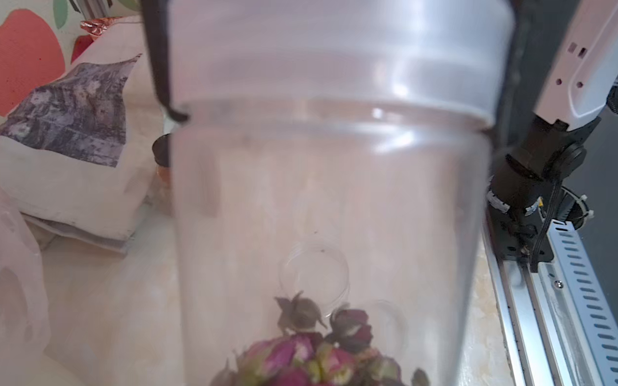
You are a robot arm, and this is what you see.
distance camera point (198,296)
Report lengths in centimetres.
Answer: 5.3
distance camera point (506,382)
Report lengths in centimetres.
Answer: 31.5
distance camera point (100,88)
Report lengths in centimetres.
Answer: 46.2
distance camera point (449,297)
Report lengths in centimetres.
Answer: 5.7
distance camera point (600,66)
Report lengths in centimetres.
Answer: 28.4
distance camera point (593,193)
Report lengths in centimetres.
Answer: 48.1
